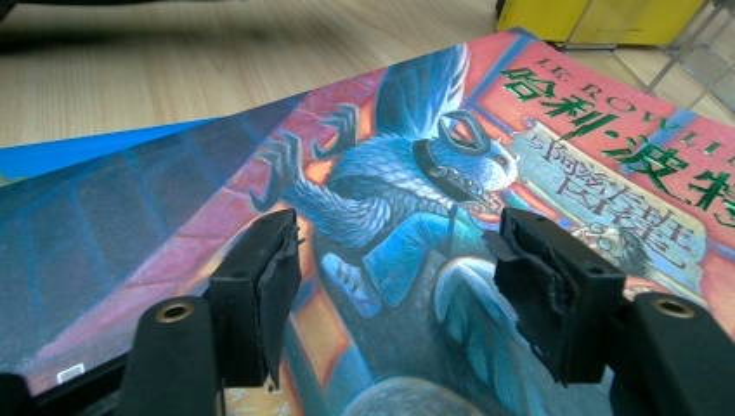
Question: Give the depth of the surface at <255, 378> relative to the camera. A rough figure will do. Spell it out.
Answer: seven centimetres

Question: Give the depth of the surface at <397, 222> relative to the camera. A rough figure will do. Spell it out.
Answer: twelve centimetres

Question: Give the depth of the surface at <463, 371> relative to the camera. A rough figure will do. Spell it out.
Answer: ten centimetres

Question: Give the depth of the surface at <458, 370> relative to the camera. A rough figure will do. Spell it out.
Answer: ten centimetres

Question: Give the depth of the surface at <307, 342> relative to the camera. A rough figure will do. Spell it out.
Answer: ten centimetres

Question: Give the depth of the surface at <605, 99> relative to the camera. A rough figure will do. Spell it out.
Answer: sixteen centimetres

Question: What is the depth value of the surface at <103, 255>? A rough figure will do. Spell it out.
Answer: eleven centimetres

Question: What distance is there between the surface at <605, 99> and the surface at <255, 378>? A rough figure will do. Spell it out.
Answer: eighteen centimetres

